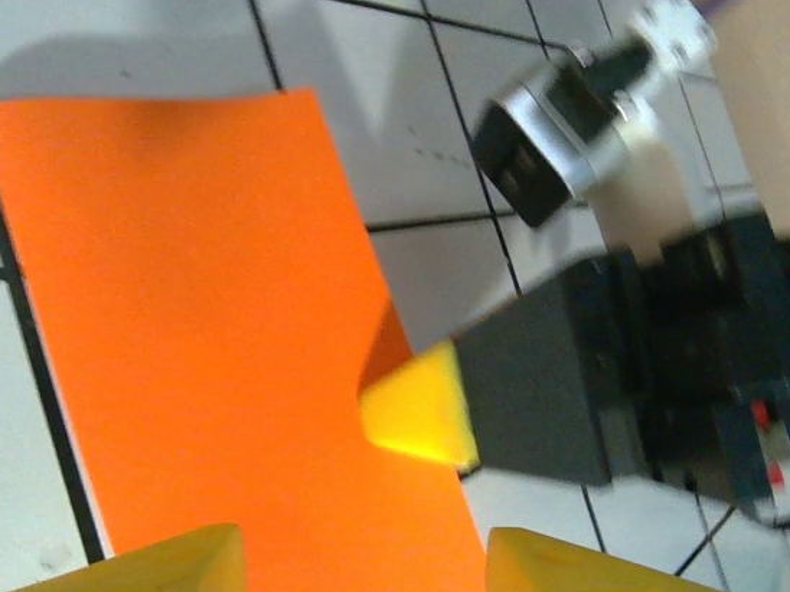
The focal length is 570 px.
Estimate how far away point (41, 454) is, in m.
0.136
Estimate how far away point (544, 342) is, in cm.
14.7
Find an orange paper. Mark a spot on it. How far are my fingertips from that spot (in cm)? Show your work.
Where the fingertips would meet: at (363, 555), depth ≈ 9.4 cm
Orange paper: at (228, 330), depth ≈ 16.8 cm
Forward = object depth - fingertip depth = 16.8 - 9.4 = 7.4 cm
Right of the fingertips ≈ -3.9 cm
Down from the fingertips ≈ -3.9 cm
Distance = sqrt(forward^2 + right^2 + down^2) = sqrt(7.4^2 + (-3.9)^2 + (-3.9)^2) = 9.2 cm
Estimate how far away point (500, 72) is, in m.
0.297
